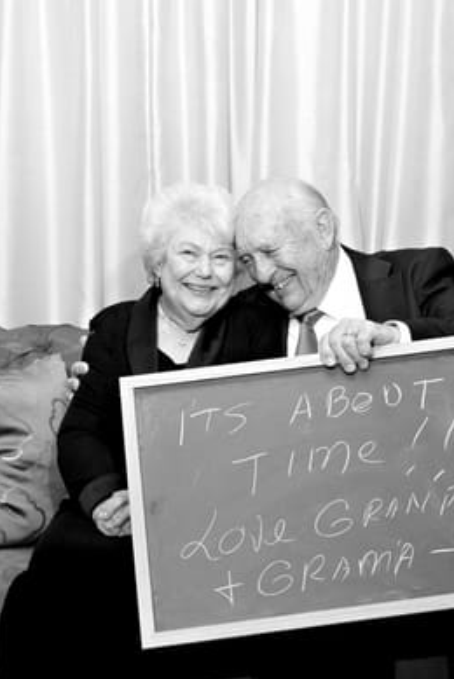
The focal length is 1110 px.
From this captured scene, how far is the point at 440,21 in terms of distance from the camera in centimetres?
257

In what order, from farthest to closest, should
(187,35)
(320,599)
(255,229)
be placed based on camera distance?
(187,35)
(255,229)
(320,599)

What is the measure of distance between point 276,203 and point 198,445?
20.1 inches

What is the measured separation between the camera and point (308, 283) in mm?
1930

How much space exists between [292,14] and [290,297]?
3.01ft

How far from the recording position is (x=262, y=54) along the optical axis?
2548mm

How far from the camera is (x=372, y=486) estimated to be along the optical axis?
158 centimetres

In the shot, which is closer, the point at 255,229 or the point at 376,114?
the point at 255,229

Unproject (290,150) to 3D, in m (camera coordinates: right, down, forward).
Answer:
(0.15, -0.44, 2.57)

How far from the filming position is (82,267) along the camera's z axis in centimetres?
261

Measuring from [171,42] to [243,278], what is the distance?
589 mm

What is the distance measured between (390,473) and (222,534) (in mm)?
255

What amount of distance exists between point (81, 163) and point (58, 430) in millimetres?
836

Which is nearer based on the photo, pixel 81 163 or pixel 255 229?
pixel 255 229

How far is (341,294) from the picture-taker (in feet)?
6.43

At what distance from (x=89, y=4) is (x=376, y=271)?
103 centimetres

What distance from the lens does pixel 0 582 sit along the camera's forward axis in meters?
1.80

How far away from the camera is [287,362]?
160cm

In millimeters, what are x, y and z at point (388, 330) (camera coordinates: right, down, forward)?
(237, -13, 1622)

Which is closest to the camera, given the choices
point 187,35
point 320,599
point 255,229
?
point 320,599

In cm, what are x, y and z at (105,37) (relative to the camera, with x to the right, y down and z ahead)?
(-28, -70, 256)

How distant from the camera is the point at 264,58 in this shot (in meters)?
2.54

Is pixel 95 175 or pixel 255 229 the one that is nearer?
pixel 255 229
